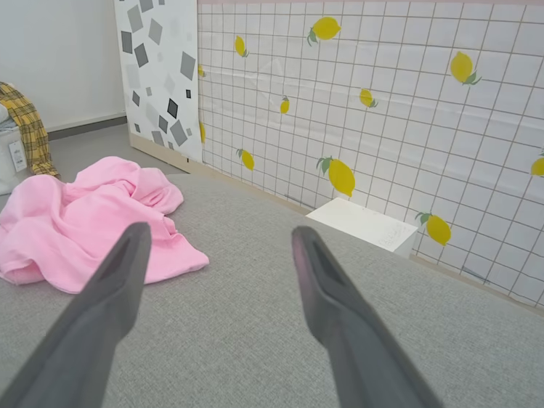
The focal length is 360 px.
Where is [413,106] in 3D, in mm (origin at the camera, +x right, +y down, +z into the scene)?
(297, -208, 822)

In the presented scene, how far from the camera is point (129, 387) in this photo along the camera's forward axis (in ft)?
0.79

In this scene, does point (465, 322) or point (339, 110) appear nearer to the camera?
point (465, 322)

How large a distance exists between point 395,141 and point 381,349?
85.6 cm

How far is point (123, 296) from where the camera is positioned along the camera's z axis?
82mm

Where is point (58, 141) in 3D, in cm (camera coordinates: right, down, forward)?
(-111.2, -32.7, 172.1)

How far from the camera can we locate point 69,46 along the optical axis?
162.9 centimetres

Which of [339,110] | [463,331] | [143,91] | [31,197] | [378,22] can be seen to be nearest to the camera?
[463,331]

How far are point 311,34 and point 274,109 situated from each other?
0.742ft

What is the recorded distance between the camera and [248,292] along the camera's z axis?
0.34 metres

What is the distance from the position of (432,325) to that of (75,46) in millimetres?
1946

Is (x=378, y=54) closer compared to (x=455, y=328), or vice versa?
(x=455, y=328)

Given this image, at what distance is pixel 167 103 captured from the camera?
4.422 feet

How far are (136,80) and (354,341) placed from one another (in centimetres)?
157.0

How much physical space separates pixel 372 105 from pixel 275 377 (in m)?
0.74

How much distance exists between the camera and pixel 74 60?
5.476ft

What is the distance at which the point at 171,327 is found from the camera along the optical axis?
0.954 feet

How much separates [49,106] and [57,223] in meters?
1.68

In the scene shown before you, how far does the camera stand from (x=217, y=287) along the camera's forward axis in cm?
34.0

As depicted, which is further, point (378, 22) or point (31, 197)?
point (378, 22)

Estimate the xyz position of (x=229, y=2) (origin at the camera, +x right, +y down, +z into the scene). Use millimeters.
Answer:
(-120, -576, 1009)

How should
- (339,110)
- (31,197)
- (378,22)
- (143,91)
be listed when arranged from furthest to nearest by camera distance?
1. (143,91)
2. (339,110)
3. (378,22)
4. (31,197)

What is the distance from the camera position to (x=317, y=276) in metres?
0.09
